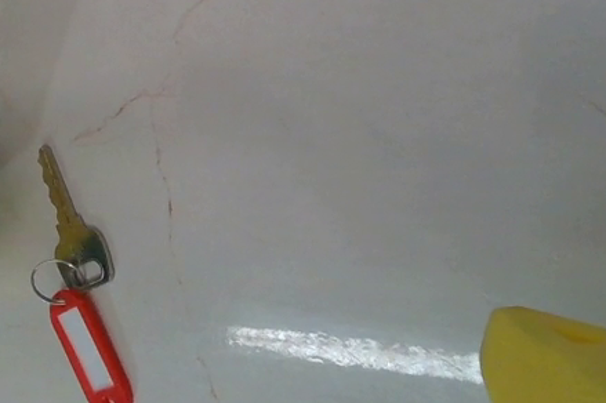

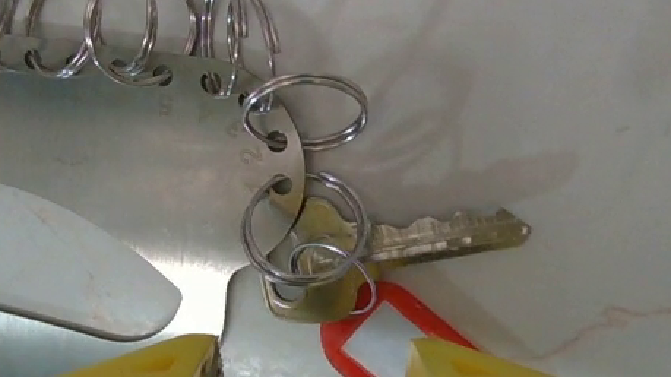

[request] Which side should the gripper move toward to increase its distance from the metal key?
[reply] left
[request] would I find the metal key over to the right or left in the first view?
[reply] left
